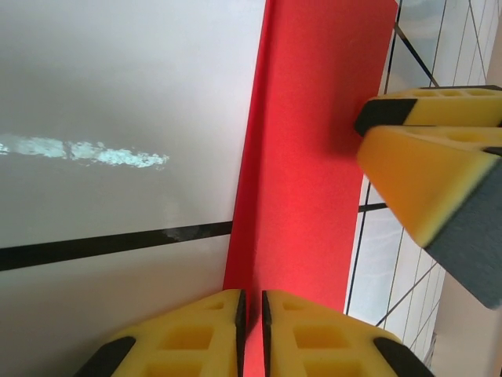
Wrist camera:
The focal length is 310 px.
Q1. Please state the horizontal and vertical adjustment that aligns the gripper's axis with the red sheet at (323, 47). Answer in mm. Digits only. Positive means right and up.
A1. [+25, +69]

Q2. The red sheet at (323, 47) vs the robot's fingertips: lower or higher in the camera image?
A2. higher

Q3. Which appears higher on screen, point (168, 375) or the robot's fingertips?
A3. the robot's fingertips

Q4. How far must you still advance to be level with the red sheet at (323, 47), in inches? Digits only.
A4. 2.2

